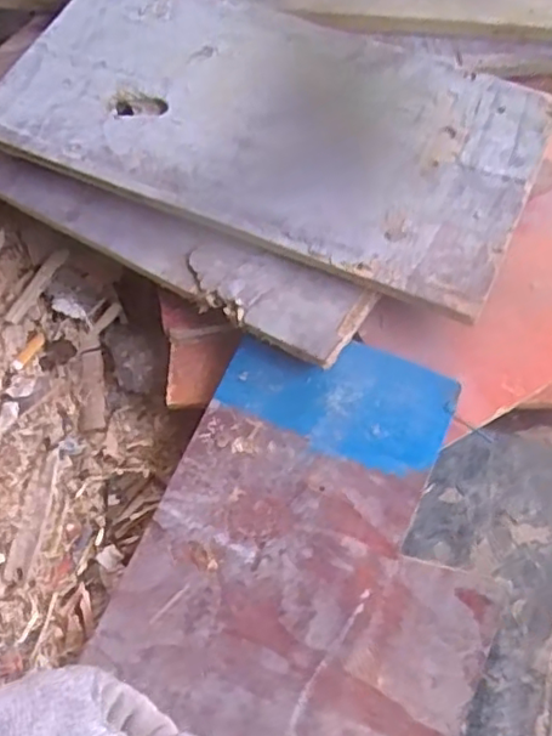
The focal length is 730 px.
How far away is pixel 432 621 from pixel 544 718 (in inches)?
3.73

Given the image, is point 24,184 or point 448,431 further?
point 24,184

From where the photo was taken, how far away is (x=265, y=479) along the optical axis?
0.51 m

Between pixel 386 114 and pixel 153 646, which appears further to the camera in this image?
pixel 386 114

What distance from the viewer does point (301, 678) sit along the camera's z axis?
0.46 metres

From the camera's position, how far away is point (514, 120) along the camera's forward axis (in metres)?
0.60

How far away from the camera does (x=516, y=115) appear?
60.2 centimetres

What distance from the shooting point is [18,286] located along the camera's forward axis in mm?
629

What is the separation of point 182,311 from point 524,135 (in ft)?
1.01

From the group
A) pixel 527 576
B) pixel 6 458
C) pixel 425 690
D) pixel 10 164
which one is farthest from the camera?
pixel 10 164

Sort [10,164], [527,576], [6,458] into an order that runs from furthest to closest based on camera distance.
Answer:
[10,164] → [6,458] → [527,576]

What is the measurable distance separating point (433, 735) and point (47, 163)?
0.51m

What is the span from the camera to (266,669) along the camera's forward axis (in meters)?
0.47

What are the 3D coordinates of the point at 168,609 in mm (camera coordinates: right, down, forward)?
(-72, 161, 488)

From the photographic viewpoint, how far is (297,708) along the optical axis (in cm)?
45.8

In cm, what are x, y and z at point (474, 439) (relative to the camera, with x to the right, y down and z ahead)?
(15.1, 5.4, 55.5)

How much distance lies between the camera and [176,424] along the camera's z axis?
0.57m

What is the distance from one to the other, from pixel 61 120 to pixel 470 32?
40.0 centimetres

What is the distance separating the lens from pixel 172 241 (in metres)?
0.58

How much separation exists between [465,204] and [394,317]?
10.3 cm

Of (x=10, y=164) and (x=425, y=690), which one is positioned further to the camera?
(x=10, y=164)

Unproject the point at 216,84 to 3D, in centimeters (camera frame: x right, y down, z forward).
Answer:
(-5.2, -24.5, 63.8)

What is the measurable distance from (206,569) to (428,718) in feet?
0.55
